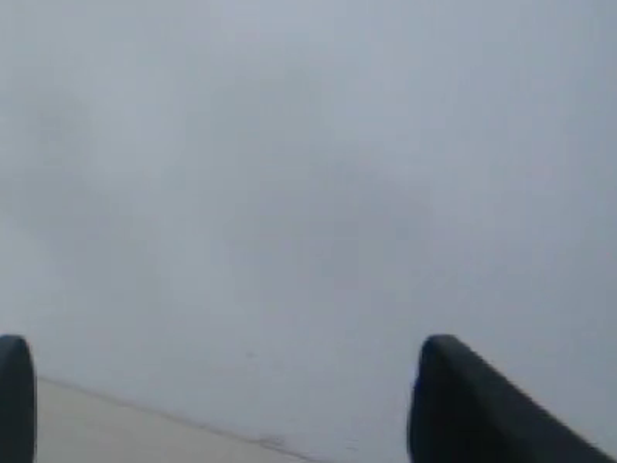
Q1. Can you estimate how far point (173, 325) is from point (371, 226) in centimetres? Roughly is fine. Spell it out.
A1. Eighteen centimetres

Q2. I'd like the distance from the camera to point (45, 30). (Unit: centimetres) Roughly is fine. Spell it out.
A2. Forty-nine centimetres

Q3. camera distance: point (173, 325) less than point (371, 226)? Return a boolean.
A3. False

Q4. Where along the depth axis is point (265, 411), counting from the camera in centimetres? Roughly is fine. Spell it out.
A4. Fifty-three centimetres

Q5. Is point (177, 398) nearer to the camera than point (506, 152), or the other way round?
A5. Point (506, 152)

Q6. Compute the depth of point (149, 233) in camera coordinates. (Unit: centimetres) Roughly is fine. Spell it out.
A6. Fifty-two centimetres

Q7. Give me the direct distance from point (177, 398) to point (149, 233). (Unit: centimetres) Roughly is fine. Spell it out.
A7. Thirteen centimetres

